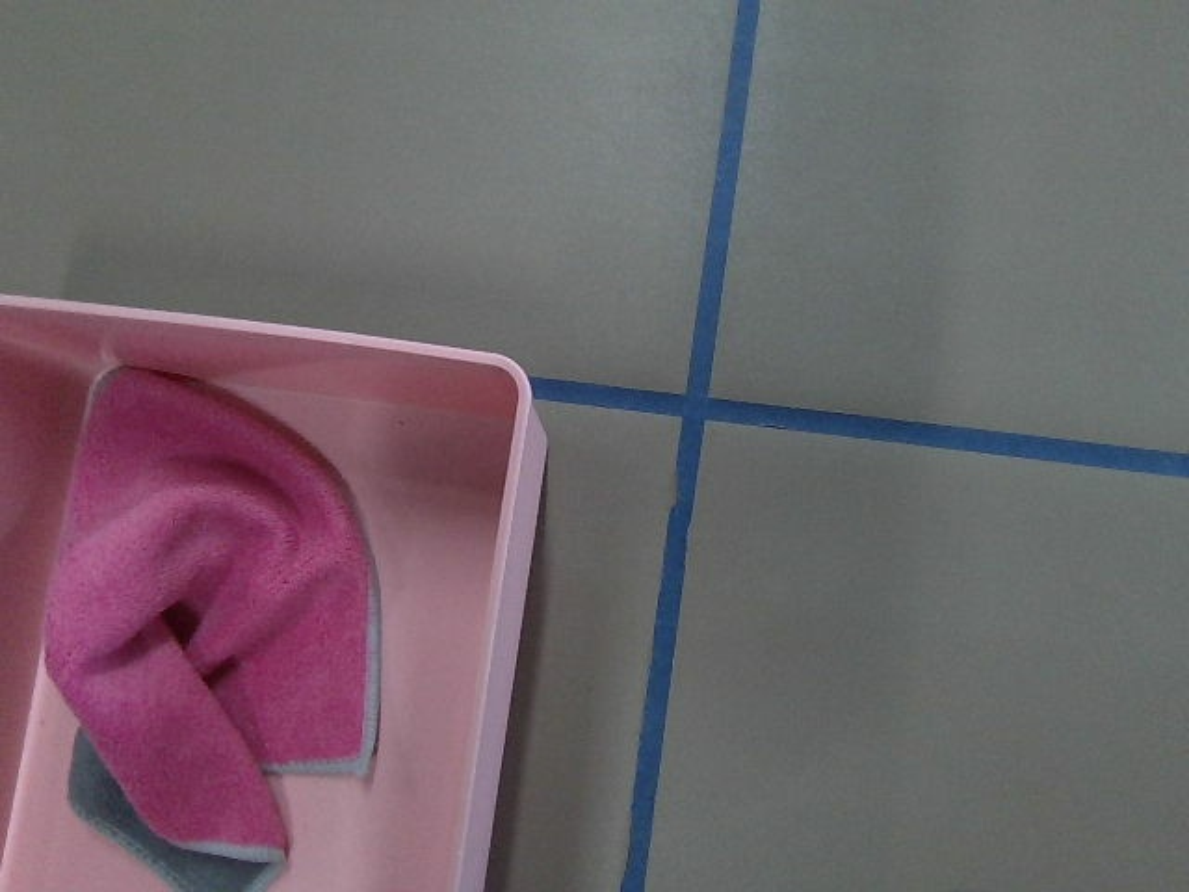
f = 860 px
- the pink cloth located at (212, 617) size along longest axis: 19.0cm.
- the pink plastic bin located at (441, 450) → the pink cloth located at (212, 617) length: 12.6cm.
